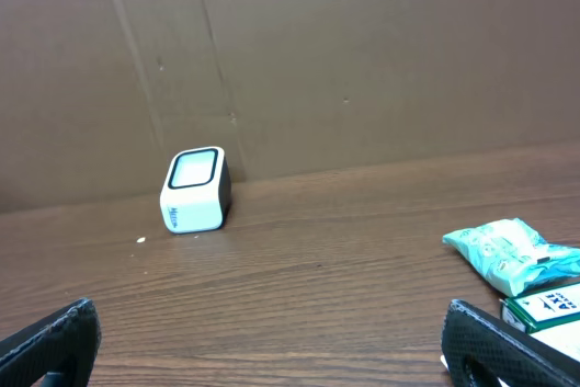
How far past the fingertips, in the pointing direction, is the teal packet at pixel column 511, row 255?
=> 177 mm
The teal packet at pixel column 511, row 255 sideways from the fingers: how far?
=> right 204 mm
